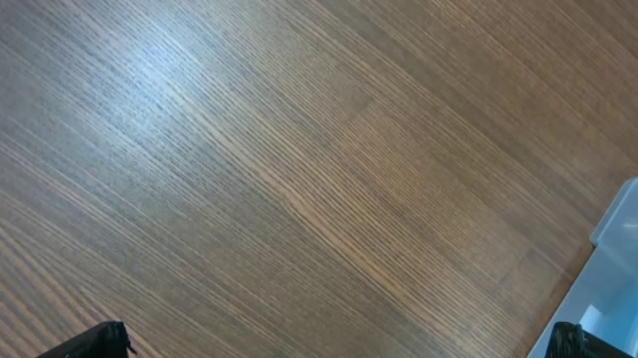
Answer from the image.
viewer distance to pixel column 36, row 12 (centimetres): 29
pixel column 157, row 154 camera distance (centimetres): 29
pixel column 207, row 341 z-depth (centimetres): 28
pixel column 344, row 7 camera distance (centimetres): 32
direct distance pixel column 2, row 101–pixel column 137, row 11 (centimetres): 10
